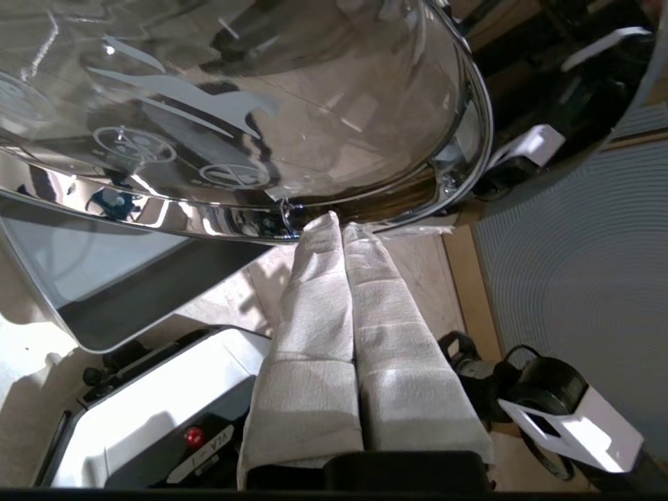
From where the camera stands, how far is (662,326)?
3.891 ft

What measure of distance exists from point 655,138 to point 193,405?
1101 millimetres

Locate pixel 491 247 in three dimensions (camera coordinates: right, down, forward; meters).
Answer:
(0.477, -0.010, 1.420)

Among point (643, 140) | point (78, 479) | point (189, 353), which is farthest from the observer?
point (643, 140)

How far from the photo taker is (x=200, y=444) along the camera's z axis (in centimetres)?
65.1

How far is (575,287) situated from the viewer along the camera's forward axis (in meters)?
1.30

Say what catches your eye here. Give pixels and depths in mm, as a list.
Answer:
- tub (61, 264): 746 mm

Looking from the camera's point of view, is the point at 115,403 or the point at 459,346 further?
the point at 459,346

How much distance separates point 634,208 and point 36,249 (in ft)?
4.22

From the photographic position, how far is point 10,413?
68.7 centimetres

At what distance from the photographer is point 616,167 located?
112.5 cm

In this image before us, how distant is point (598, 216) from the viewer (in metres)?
1.19

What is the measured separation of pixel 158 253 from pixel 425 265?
33.30 inches

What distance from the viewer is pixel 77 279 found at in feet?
2.51

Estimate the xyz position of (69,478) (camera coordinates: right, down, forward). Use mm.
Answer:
(-329, 284, 533)

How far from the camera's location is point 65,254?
0.75m

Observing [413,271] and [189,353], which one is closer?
[189,353]

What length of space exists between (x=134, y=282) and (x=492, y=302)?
1.12 metres
